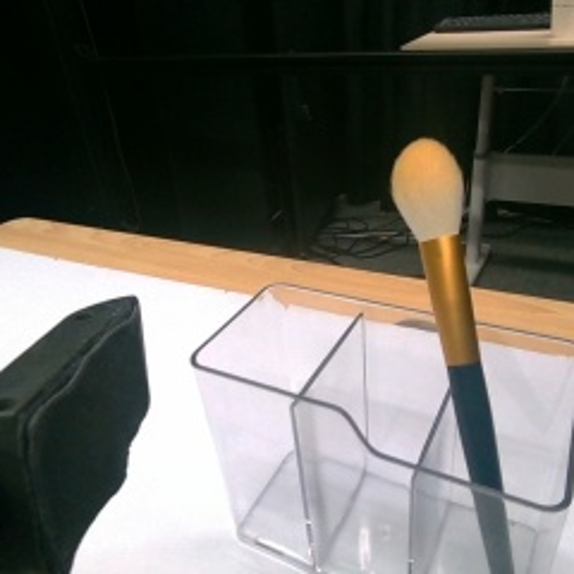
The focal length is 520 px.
**I'd like the distance from the camera to the organizer. Answer in cm.**
18

**What size is the gold ferrule seen at (438, 249) along its longest edge, in cm?**
4

**What is the direct line distance between the gold ferrule seen at (438, 249) and the makeup brush seen at (424, 171), in cm?**
3

